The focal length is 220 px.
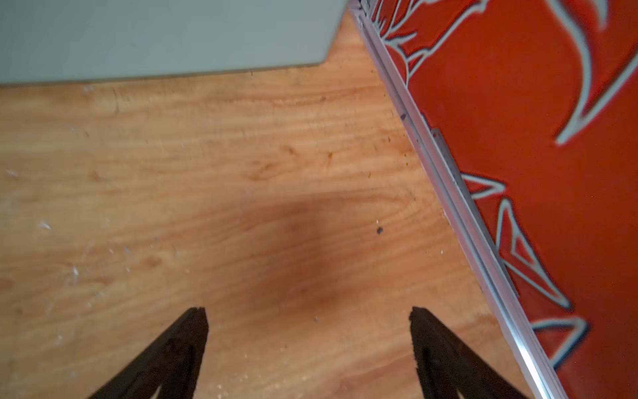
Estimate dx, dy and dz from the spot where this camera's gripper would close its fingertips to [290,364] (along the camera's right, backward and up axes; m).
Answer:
(-0.016, -0.062, -0.060)

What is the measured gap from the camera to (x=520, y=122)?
0.751 feet

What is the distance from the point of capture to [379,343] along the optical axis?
17.3 cm

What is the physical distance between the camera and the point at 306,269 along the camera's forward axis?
18.4 cm

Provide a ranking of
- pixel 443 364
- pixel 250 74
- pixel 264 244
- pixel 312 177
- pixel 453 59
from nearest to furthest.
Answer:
pixel 443 364
pixel 264 244
pixel 312 177
pixel 250 74
pixel 453 59

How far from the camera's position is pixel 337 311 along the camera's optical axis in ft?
0.58

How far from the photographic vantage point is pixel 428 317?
3.50 inches

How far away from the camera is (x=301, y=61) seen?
26.1cm

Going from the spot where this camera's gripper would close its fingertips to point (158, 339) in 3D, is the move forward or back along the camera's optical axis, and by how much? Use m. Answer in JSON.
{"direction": "back", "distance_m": 0.018}

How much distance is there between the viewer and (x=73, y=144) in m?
0.19

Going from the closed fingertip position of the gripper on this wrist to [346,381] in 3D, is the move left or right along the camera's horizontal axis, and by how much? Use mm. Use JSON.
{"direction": "right", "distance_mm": 23}

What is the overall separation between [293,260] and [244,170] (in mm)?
90

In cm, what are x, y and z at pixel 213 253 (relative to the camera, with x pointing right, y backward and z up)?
(-7.8, -17.5, -4.2)

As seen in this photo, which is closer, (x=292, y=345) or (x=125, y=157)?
(x=292, y=345)

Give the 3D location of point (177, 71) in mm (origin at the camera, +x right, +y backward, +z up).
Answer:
(-136, -223, 116)

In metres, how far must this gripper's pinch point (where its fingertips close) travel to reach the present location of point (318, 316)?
0.09

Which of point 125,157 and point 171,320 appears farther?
point 125,157

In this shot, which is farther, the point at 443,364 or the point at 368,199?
the point at 368,199

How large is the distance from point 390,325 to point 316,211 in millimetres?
106

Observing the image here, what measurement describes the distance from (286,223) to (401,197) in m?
0.12

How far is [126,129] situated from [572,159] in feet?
1.31

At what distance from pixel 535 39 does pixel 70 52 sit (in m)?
0.40

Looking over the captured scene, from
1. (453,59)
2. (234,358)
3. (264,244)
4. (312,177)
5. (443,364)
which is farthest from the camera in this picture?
(453,59)

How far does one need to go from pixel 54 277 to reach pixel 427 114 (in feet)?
1.40

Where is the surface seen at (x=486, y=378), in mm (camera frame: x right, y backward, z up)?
(48, -62, -47)

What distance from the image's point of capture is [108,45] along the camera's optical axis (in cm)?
18.2

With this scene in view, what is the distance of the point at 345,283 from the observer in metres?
0.19
